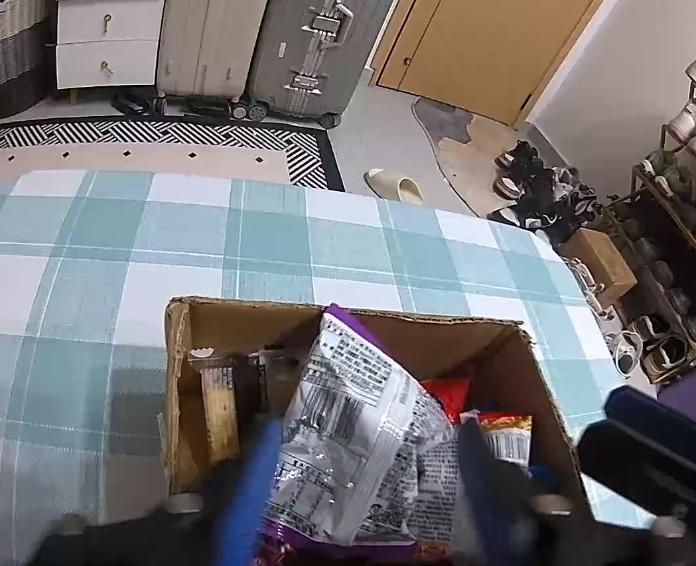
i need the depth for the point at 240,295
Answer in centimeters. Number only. 35.3
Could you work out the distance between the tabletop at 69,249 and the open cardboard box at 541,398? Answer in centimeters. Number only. 41.1
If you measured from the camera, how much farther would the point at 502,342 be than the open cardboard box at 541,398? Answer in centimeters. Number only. 3.6
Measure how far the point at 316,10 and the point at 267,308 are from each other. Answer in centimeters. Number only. 131.4
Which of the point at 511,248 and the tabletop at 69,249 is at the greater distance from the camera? point at 511,248
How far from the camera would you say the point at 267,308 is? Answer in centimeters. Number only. 21.3
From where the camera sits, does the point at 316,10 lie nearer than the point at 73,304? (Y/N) N.
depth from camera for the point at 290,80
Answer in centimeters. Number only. 135.2
